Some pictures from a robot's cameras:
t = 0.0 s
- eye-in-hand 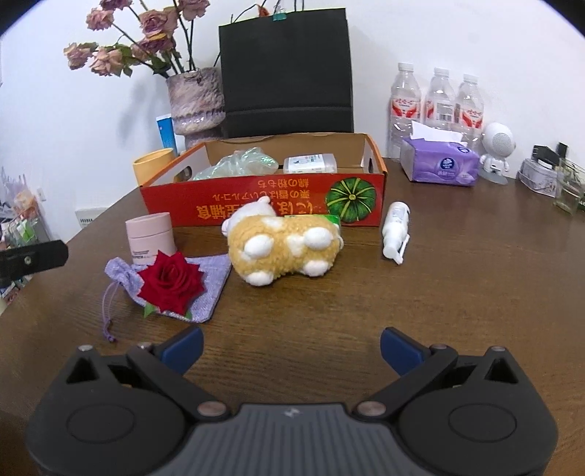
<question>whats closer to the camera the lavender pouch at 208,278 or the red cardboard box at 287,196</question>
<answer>the lavender pouch</answer>
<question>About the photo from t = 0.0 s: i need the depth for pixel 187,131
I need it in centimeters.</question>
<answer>around 53.0 cm</answer>
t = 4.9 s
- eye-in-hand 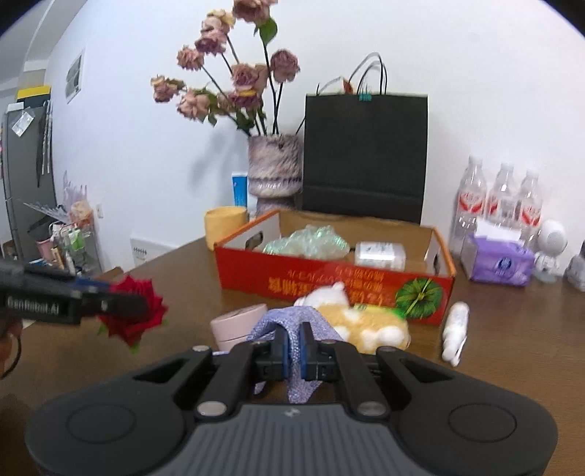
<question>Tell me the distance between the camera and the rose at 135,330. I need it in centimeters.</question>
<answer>around 18.1 cm</answer>
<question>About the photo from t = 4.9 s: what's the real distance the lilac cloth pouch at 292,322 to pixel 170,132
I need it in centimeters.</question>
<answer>around 100.1 cm</answer>
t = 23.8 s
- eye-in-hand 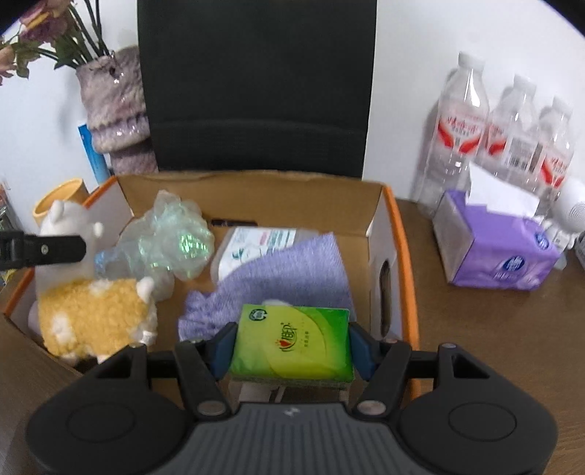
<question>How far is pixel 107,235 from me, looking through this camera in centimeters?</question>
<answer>around 28.7 cm</answer>
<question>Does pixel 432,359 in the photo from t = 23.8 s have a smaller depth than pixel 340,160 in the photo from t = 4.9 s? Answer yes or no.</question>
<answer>yes</answer>
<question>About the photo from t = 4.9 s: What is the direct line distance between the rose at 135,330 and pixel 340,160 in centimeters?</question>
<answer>around 47.7 cm</answer>
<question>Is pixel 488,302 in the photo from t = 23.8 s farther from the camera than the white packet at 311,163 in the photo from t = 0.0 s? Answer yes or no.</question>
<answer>no</answer>
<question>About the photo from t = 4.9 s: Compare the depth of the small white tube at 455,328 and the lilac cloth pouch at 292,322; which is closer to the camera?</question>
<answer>the lilac cloth pouch</answer>
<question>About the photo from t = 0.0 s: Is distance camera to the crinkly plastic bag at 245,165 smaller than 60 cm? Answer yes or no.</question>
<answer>yes</answer>
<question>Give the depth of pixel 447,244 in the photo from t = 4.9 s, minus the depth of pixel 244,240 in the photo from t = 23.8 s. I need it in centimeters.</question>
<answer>34.8 cm</answer>
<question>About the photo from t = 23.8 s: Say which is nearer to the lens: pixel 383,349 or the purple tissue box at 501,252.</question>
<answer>pixel 383,349</answer>
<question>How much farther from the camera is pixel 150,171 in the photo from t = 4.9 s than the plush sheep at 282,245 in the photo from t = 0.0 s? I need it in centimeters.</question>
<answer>74.6 cm</answer>
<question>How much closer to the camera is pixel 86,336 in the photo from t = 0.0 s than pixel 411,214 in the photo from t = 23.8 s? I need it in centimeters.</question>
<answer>12.5 cm</answer>
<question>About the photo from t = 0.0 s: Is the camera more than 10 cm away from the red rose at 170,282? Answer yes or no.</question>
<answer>yes</answer>
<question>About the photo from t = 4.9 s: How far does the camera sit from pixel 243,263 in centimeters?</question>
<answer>around 37.9 cm</answer>
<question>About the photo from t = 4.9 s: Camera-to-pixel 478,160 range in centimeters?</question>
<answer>around 44.3 cm</answer>
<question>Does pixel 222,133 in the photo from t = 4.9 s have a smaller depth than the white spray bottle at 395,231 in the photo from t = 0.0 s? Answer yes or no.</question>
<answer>no</answer>
